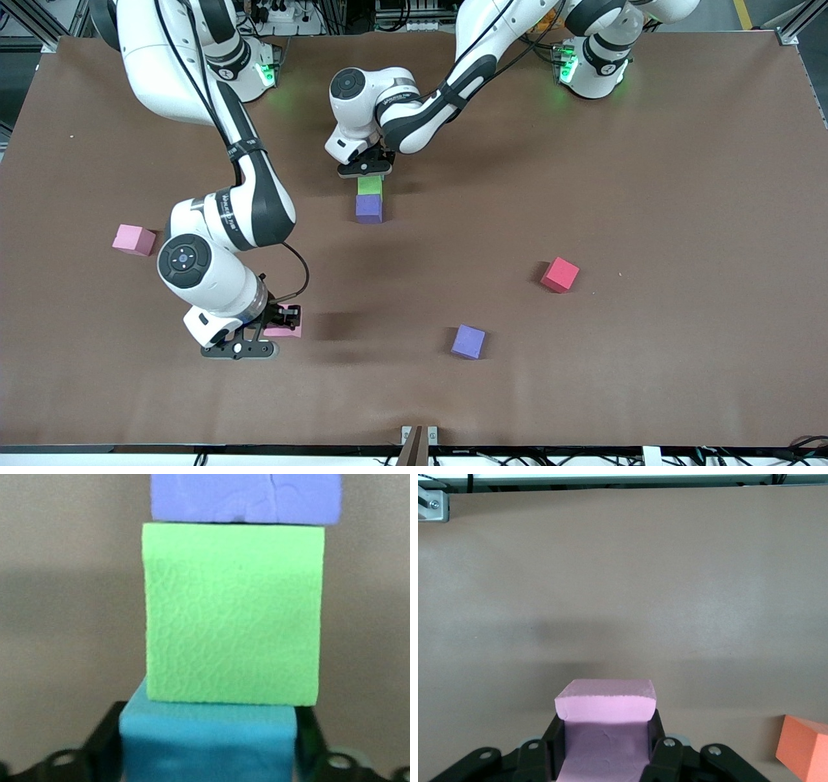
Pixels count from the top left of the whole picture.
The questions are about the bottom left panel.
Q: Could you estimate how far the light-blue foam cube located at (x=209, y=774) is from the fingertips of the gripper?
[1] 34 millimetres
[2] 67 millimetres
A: 1
